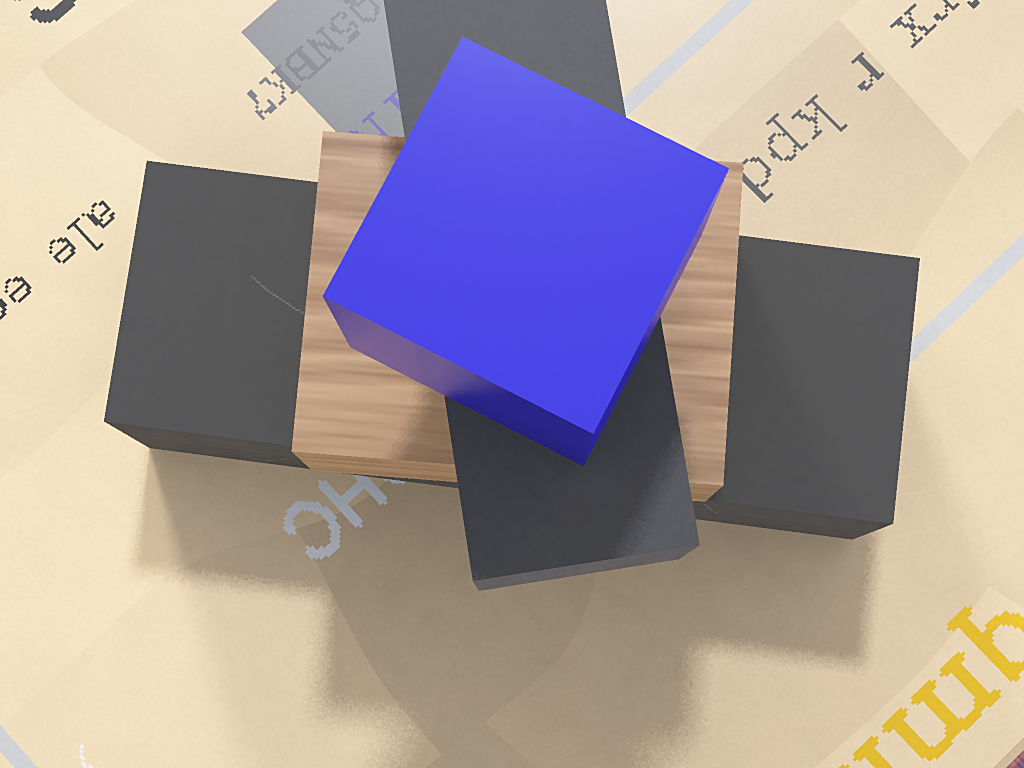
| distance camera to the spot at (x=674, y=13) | 35 cm |
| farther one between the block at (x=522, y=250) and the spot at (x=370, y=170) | The spot at (x=370, y=170) |
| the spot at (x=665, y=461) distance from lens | 24 cm |
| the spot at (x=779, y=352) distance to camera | 30 cm |
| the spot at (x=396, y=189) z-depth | 21 cm |
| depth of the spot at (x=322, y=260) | 27 cm |
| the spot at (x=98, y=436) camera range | 33 cm |
